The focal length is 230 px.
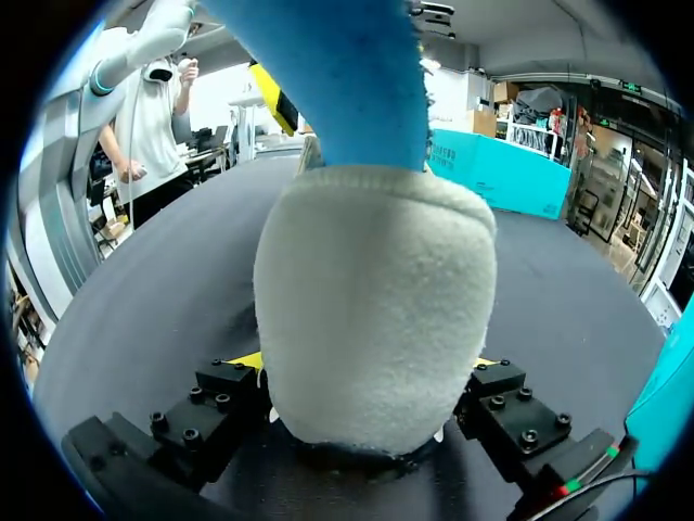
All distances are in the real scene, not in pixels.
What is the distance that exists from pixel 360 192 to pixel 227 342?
0.144 metres

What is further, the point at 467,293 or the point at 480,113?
the point at 480,113

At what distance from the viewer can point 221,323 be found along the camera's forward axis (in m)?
0.145

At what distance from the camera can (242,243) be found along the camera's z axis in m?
0.241

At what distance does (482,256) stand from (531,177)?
1.572 ft

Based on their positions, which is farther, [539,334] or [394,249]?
[539,334]

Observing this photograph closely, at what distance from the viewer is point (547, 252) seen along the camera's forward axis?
0.267 m

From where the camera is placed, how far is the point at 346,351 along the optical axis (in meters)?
0.053

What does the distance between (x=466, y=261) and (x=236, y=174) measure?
0.729m

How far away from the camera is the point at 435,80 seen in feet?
10.262

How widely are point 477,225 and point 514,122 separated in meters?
4.276

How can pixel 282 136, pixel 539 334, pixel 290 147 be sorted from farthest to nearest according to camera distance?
pixel 282 136, pixel 290 147, pixel 539 334

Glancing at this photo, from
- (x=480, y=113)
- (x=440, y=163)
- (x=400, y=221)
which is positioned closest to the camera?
(x=400, y=221)

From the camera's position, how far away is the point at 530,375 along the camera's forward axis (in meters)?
0.116

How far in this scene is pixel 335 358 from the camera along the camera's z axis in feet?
0.175

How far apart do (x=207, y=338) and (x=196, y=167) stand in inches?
72.54

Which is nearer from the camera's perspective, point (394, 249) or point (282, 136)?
point (394, 249)

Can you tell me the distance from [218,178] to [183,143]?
281.8cm

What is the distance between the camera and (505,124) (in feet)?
9.618

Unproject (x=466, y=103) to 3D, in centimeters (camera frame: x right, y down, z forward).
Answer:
(213.2, -333.4, 339.9)

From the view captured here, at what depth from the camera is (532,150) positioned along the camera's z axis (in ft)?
7.687

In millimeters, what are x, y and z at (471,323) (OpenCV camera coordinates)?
(28, 15, 53)

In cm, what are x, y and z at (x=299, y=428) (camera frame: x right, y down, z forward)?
(-2.1, 5.4, 6.0)
